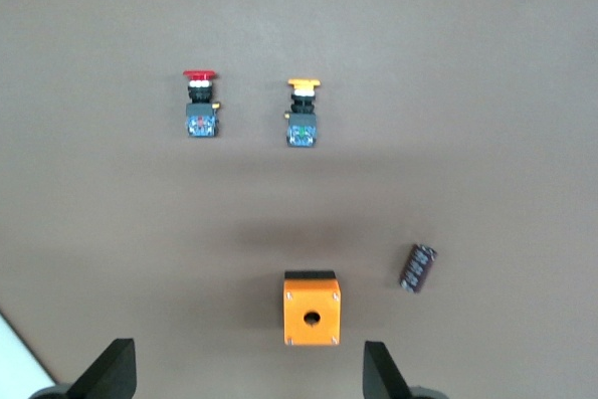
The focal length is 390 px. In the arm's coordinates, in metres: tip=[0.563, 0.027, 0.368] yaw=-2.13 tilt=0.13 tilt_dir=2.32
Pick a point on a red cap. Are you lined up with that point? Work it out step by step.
Red cap: at (194, 74)
Where the gripper would land: (277, 187)
Gap right in the picture ≈ -0.096 m
Gap up in the picture ≈ 0.142 m
Picture right, in the arm's axes = (cos(yaw), sin(yaw)) = (cos(-2.13), sin(-2.13)) = (-0.531, -0.848)
Picture up, in the arm's axes = (-sin(yaw), cos(yaw)) = (0.848, -0.531)
Move = gap right · picture right + gap up · picture up = -0.096 · (-0.531, -0.848) + 0.142 · (0.848, -0.531) = (0.171, 0.006) m
New position = tip + move = (0.563, 0.027) + (0.171, 0.006) = (0.734, 0.033) m
Distance to move = √(0.171² + 0.006²) = 0.171 m
Lined up (within 0.02 m)? 0.171 ≥ 0.02, so no
